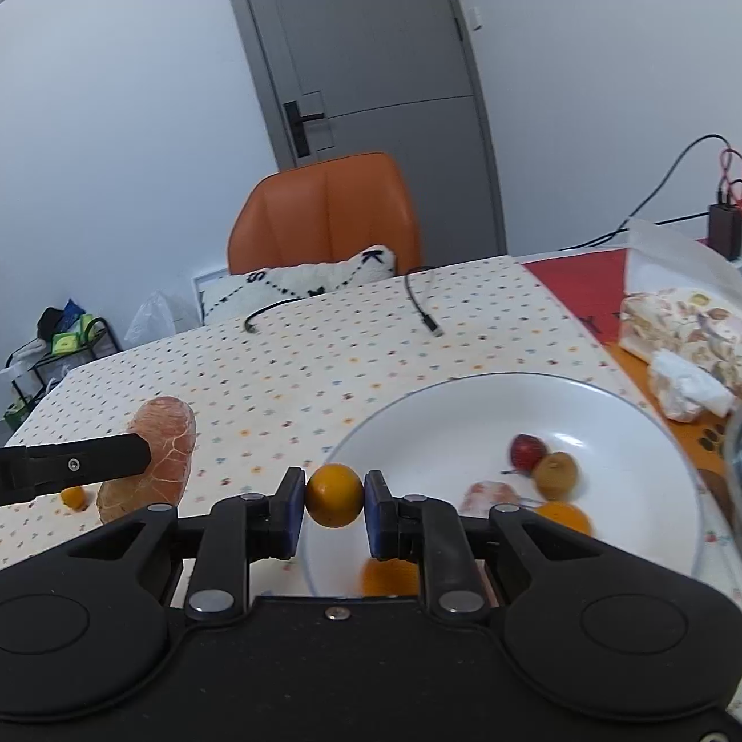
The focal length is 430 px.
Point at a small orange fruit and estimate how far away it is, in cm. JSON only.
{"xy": [334, 495], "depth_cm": 12.8}
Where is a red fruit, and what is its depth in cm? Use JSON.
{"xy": [525, 451], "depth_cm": 22.7}
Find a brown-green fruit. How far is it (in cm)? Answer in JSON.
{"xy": [557, 475], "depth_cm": 20.5}
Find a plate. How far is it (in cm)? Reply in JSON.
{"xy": [440, 422], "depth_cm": 27.0}
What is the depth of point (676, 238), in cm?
22.6
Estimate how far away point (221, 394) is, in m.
0.420
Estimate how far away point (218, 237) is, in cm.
170.2
